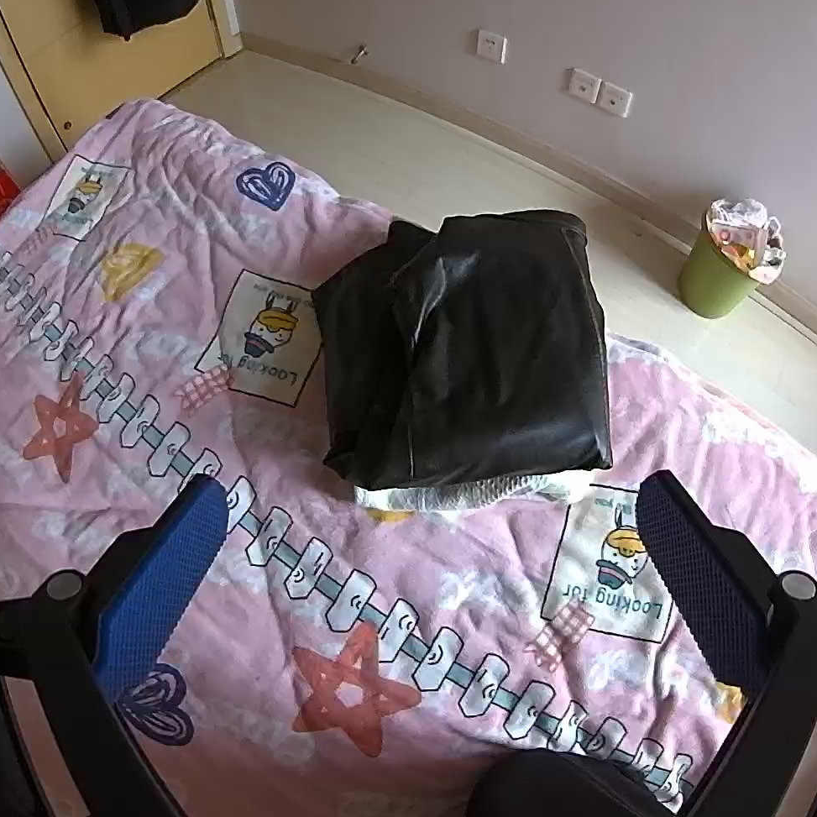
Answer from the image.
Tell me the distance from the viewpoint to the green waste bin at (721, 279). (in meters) About 1.171 meters from the camera.
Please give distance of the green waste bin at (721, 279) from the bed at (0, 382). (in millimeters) About 1597 millimeters, straight-line.
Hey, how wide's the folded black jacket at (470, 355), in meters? I'd estimate 0.339 meters.
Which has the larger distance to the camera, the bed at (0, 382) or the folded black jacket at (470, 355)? That would be the bed.
